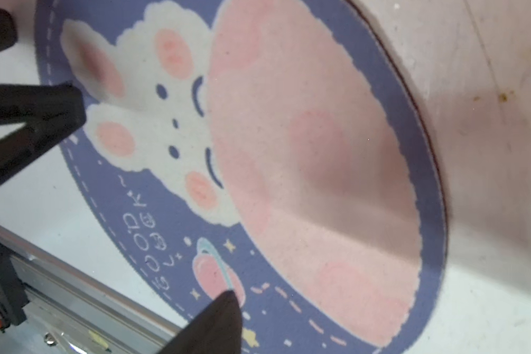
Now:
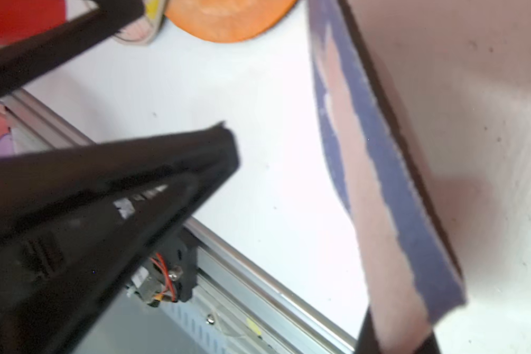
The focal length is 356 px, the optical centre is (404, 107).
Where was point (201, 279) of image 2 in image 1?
[32, 295]
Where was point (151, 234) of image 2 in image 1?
moved
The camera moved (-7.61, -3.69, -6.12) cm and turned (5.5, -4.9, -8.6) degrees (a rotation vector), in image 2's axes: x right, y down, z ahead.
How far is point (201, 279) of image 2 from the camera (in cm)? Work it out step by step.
In image 1: (32, 295)
Lens distortion: small, but non-square pixels can throw off triangulation
Depth by eye ≈ 32.5 cm
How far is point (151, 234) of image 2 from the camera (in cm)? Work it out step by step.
In image 1: it moved, so can't triangulate
Depth by eye ≈ 10.0 cm
